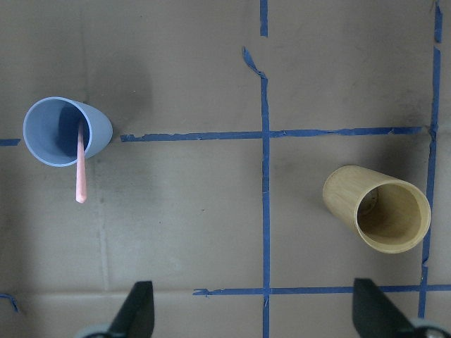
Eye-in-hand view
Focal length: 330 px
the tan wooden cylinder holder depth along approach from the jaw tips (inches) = 12
